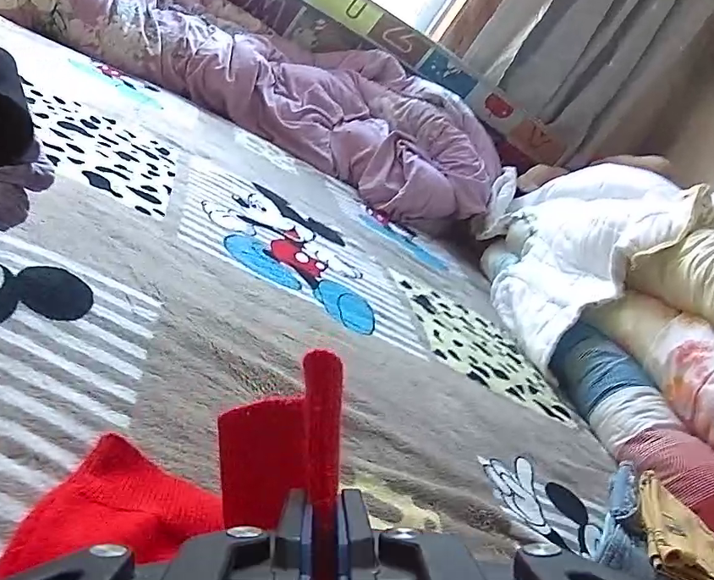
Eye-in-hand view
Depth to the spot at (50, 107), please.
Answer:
0.712 m
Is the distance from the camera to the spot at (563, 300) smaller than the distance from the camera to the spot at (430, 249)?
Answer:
yes
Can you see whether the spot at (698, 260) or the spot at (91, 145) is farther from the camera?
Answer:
the spot at (698, 260)
